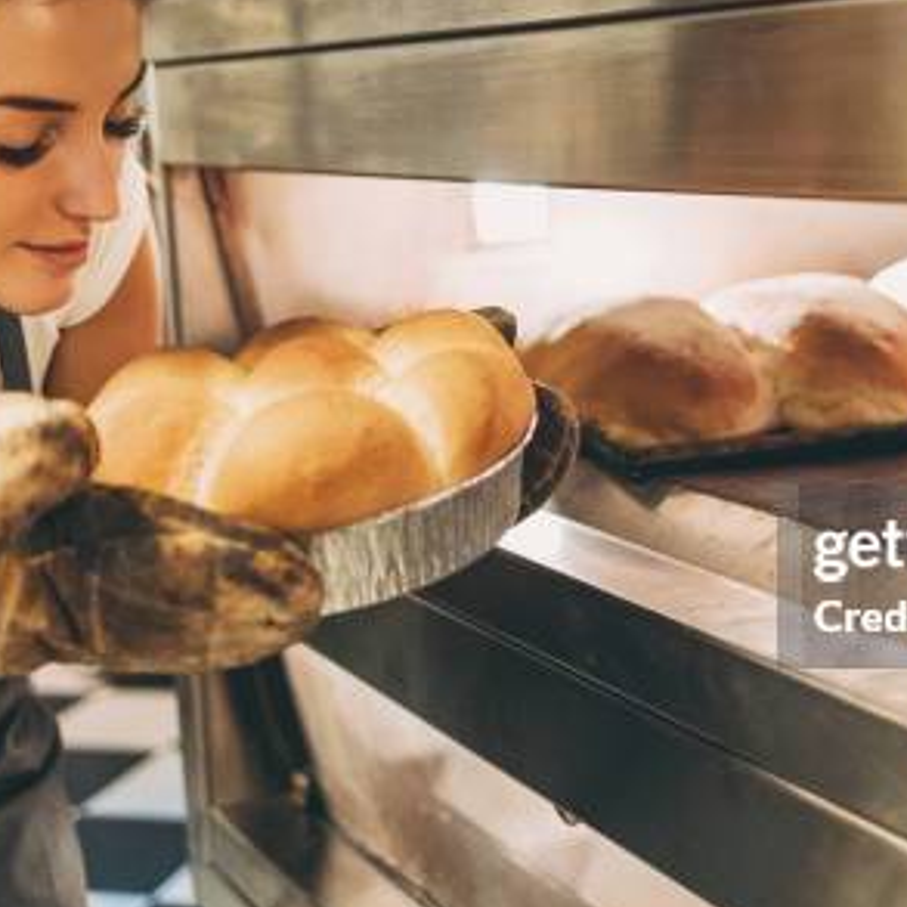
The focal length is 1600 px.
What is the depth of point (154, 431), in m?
0.88
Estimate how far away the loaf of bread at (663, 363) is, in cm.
122.4
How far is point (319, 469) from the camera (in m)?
0.80
